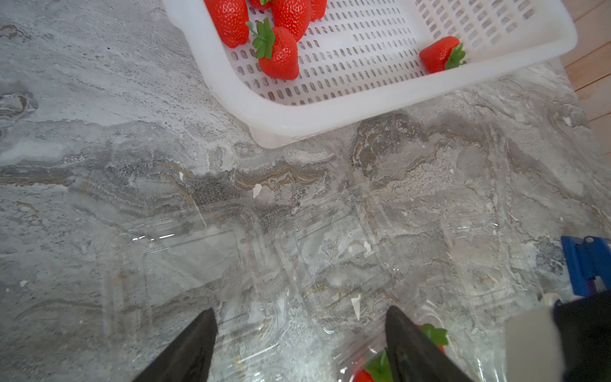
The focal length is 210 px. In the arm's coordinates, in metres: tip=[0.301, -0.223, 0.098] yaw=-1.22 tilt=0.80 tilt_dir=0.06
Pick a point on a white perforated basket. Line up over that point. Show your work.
White perforated basket: at (331, 119)
Spot straight below the gripper: (271, 292)
Error right in the image ≈ 0.012 m
Error up in the image ≈ 0.086 m
Image right, in the arm's axes = (cos(yaw), sin(yaw)) = (cos(-1.22), sin(-1.22)) = (0.344, -0.939)
Image up, in the arm's axes = (-sin(yaw), cos(yaw)) = (0.939, 0.344)
Move = error right × image right + error up × image up = 0.012 × (0.344, -0.939) + 0.086 × (0.939, 0.344) = (0.085, 0.018) m
Target = tip + move = (0.301, -0.223) + (0.085, 0.018) = (0.386, -0.205) m
Length of the move = √(0.085² + 0.018²) = 0.087 m
Lined up already (within 0.02 m)? 0.087 ≥ 0.02, so no
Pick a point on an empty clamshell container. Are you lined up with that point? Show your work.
Empty clamshell container: at (191, 261)
Spot straight below the gripper: (271, 292)
Error right in the image ≈ -0.061 m
Error up in the image ≈ 0.023 m
Image right, in the arm's axes = (cos(yaw), sin(yaw)) = (cos(-1.22), sin(-1.22)) = (0.344, -0.939)
Image up, in the arm's axes = (-sin(yaw), cos(yaw)) = (0.939, 0.344)
Move = error right × image right + error up × image up = -0.061 × (0.344, -0.939) + 0.023 × (0.939, 0.344) = (0.001, 0.065) m
Target = tip + move = (0.301, -0.223) + (0.001, 0.065) = (0.302, -0.158) m
Length of the move = √(0.001² + 0.065²) = 0.065 m
Lined up (within 0.02 m)? 0.065 ≥ 0.02, so no
